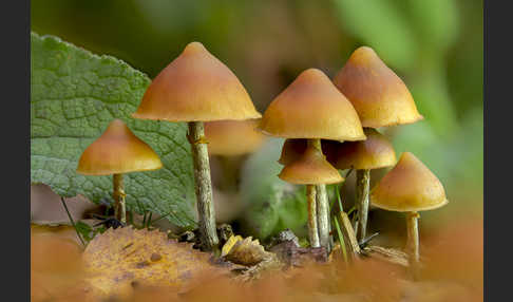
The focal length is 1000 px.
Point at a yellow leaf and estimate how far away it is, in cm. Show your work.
Position in the image: (141, 262)
Opposite edges: (83, 261), (226, 269)
Size in pixels = √((226 - 83)² + (269 - 261)²) = 143 px
Actual size ≈ 3.1 cm
Depth = focal length · actual size / size in pixels = 1000 · 3.1 / 143 = 21.7 cm
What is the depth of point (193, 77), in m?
0.23
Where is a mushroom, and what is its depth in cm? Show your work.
Position in the image: (197, 106)
Opposite edges: (191, 42), (210, 249)
Size in pixels = √((210 - 191)² + (249 - 42)²) = 208 px
Actual size ≈ 4.8 cm
Depth = focal length · actual size / size in pixels = 1000 · 4.8 / 208 = 23.1 cm
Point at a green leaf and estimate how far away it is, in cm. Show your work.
Position in the image: (88, 115)
Opposite edges: (31, 54), (193, 223)
Size in pixels = √((193 - 31)² + (223 - 54)²) = 234 px
Actual size ≈ 6.3 cm
Depth = focal length · actual size / size in pixels = 1000 · 6.3 / 234 = 26.9 cm
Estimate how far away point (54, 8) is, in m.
0.27
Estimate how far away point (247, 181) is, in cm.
27.0
